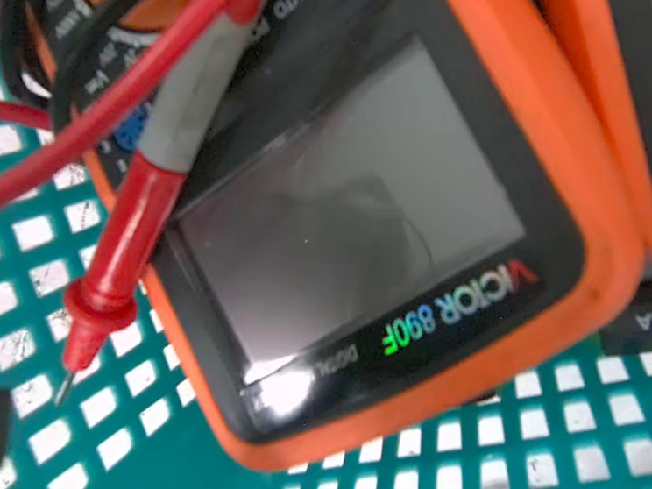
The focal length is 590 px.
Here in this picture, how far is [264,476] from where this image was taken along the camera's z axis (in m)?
0.16

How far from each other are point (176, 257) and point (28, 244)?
0.06 m

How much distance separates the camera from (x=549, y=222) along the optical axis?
79mm

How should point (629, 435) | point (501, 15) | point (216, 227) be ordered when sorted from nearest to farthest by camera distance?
point (501, 15) → point (216, 227) → point (629, 435)

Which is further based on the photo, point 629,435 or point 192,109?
point 629,435

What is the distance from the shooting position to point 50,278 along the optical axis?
0.479 feet

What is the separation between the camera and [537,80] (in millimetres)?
78

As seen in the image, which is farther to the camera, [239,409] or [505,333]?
[239,409]

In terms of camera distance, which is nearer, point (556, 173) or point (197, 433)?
point (556, 173)

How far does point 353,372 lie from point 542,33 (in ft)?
0.18

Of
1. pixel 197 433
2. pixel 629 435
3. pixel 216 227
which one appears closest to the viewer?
pixel 216 227

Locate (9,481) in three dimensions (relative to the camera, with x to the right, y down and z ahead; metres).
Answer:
(-0.067, 0.047, 0.129)

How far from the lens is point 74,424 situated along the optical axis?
144mm

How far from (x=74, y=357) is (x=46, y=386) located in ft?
0.11

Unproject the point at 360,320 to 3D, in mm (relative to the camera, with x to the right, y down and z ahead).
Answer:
(6, 11, 93)

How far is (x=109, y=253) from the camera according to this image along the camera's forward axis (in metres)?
0.10

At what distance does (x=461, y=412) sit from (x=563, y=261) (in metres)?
0.09

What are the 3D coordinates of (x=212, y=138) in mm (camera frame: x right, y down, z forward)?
(-19, -17, 98)

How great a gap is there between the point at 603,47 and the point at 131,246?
0.08 m

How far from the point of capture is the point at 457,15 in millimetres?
79

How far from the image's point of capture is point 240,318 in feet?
0.34

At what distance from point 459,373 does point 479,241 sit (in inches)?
0.74

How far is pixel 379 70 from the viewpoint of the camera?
0.279ft
